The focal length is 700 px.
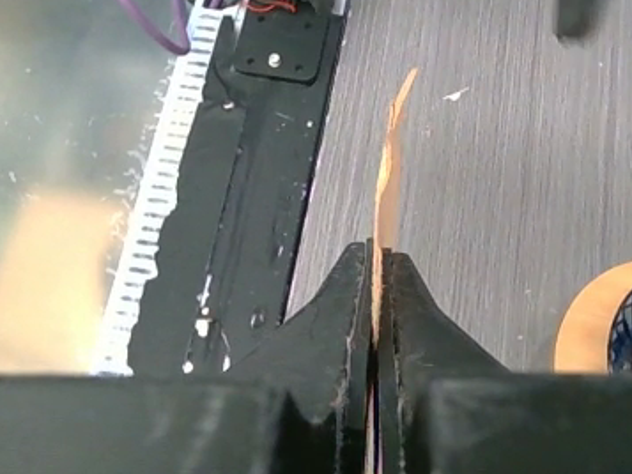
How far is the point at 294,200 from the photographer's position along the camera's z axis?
542 mm

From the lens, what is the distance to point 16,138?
57.4 cm

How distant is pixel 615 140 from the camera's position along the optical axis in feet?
1.740

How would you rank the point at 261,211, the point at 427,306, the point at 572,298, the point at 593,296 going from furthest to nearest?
the point at 261,211
the point at 572,298
the point at 593,296
the point at 427,306

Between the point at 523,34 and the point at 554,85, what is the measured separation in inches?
2.11

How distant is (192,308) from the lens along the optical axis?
52.8cm

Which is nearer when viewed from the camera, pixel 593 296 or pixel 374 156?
pixel 593 296

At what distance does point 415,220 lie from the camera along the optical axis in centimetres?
53.1

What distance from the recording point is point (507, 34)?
56.2cm

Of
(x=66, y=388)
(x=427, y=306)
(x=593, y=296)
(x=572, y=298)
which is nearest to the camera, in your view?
(x=66, y=388)

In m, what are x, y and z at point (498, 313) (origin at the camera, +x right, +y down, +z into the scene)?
(0.135, 0.057, 0.507)

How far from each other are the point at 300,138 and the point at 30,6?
0.872 feet

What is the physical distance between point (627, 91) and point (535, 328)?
21.3 cm

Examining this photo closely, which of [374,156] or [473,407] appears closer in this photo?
[473,407]

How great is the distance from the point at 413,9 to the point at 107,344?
36.1 cm

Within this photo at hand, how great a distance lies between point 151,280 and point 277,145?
14.0 centimetres

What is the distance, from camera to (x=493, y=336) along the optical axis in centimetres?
50.4

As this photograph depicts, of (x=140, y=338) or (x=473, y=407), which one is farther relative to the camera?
(x=140, y=338)

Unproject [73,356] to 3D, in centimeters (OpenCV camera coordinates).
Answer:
(-17.4, 8.5, 52.8)

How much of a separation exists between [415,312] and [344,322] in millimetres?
11

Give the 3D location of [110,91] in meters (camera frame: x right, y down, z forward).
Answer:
(-0.167, -0.120, 0.578)

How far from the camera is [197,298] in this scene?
530mm

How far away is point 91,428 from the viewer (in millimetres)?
35
